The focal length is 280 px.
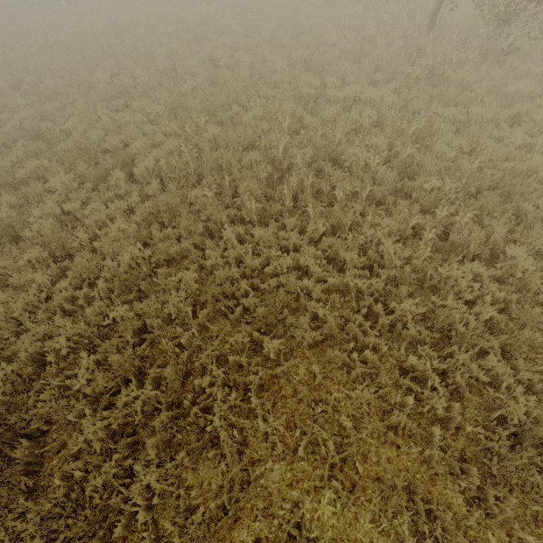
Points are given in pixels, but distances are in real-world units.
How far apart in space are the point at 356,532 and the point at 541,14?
42.3 feet

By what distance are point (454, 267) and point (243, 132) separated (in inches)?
262

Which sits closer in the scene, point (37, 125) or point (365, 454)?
point (365, 454)

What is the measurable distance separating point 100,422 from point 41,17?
3141 cm

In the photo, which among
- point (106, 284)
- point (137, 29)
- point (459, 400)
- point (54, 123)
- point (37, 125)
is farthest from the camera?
point (137, 29)

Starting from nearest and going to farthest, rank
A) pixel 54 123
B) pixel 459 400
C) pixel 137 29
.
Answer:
pixel 459 400 < pixel 54 123 < pixel 137 29

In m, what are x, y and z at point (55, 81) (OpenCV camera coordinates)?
(-9.31, -8.17, 12.20)

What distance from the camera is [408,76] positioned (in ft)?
29.4

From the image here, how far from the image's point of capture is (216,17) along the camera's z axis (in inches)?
602

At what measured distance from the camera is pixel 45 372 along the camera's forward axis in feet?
16.1

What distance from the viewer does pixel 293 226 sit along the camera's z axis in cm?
615

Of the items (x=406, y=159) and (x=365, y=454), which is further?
(x=406, y=159)

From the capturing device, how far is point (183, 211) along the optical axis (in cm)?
607

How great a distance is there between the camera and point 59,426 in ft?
14.3

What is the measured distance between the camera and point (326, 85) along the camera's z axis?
32.2ft

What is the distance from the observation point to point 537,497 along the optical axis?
3012 mm

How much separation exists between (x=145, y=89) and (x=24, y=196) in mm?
5905

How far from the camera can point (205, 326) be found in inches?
200

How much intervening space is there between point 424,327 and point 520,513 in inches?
90.5

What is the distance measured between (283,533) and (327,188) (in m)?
5.75

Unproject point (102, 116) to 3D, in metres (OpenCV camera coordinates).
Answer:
(-5.67, -5.19, 9.45)

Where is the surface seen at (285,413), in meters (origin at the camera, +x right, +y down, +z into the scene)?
(0.20, 2.09, 4.08)
